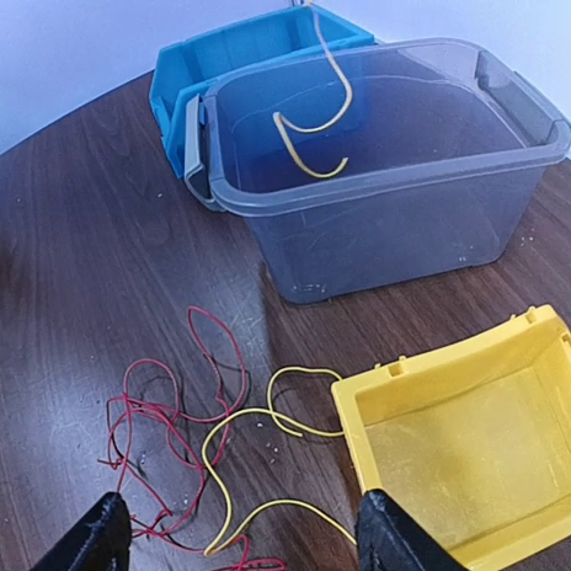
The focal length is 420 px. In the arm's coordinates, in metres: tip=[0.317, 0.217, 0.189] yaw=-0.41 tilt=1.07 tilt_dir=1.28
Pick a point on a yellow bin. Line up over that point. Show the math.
Yellow bin: at (486, 431)
Where the gripper would land: (303, 541)
Gap right in the picture ≈ 0.130 m
Gap up in the picture ≈ 0.054 m
Picture right, in the arm's axes = (cos(yaw), sin(yaw)) = (cos(-0.41), sin(-0.41)) = (0.917, -0.399)
Picture up, in the arm's axes = (-sin(yaw), cos(yaw)) = (0.399, 0.917)
Move = gap right × picture right + gap up × picture up = 0.130 × (0.917, -0.399) + 0.054 × (0.399, 0.917) = (0.141, -0.002) m
Goal = tip + move = (0.317, 0.217) + (0.141, -0.002) = (0.458, 0.215) m
Length of the move = √(0.141² + (-0.002)²) = 0.141 m
Already lined up (within 0.02 m)? 0.141 ≥ 0.02, so no
